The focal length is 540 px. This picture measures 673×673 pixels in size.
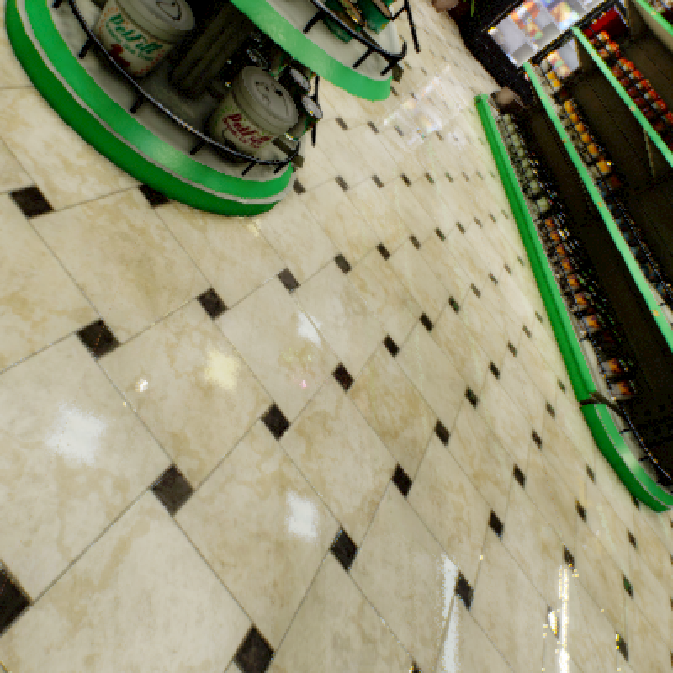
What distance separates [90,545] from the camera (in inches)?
48.4

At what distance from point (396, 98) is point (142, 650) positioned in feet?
13.8

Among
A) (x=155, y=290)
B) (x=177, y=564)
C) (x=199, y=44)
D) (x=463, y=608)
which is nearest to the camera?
(x=177, y=564)

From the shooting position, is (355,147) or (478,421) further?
(355,147)

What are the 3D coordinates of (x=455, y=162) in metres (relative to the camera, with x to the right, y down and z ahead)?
(1.05, -1.58, 4.69)

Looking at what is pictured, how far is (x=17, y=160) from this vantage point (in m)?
1.47

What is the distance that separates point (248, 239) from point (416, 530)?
126cm

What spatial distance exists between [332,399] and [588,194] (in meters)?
4.15

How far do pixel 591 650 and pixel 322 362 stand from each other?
180cm

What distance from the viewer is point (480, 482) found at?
2561 millimetres

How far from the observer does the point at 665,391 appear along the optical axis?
13.8ft

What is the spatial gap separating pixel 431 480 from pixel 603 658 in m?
1.22

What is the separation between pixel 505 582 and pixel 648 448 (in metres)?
2.36

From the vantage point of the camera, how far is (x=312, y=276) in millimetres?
2298

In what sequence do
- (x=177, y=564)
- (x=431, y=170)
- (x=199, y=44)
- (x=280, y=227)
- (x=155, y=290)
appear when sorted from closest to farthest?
(x=177, y=564)
(x=155, y=290)
(x=199, y=44)
(x=280, y=227)
(x=431, y=170)

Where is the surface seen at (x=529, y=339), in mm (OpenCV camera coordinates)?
(1362, -12, 3924)

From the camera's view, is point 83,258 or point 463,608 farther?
point 463,608

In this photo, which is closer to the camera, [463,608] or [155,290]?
[155,290]

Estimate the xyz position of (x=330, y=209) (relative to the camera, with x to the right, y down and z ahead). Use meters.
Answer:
(-0.03, -0.66, 2.68)

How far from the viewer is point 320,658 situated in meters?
1.56

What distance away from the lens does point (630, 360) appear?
14.5 ft

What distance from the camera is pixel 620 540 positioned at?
3420mm

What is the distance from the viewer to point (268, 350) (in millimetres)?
1906
